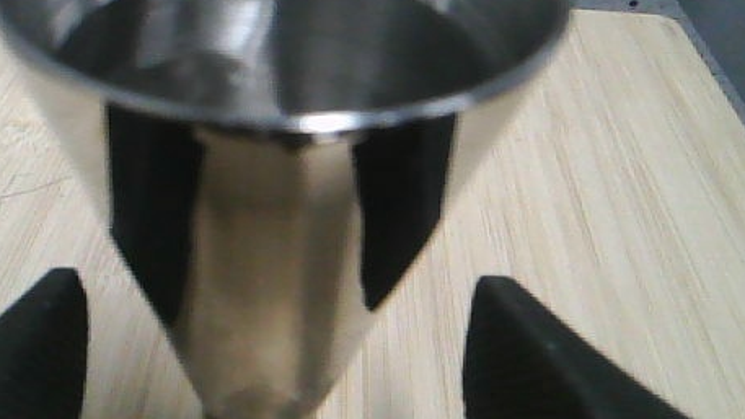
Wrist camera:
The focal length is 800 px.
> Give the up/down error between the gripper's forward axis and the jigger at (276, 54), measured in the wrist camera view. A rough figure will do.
0.05 meters up
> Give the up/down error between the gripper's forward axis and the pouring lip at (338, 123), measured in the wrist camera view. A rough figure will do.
0.05 meters up
